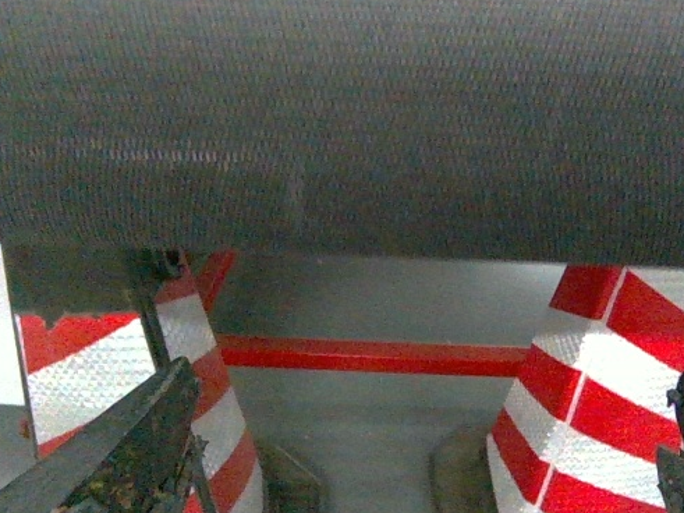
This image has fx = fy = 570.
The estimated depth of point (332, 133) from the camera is 116 mm.
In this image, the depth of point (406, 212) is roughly 122 mm.
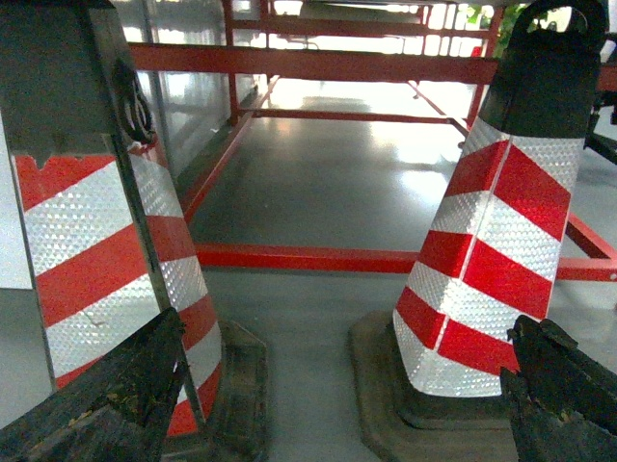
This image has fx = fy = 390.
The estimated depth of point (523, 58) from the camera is 441 mm.
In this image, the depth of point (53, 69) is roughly 343 mm.
